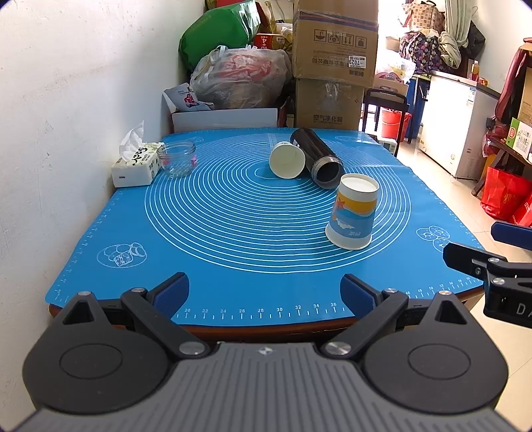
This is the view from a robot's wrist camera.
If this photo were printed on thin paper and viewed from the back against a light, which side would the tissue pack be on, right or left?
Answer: Right
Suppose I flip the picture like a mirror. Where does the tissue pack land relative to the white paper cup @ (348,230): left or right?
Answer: Right
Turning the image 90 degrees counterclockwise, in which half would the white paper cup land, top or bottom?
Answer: Top
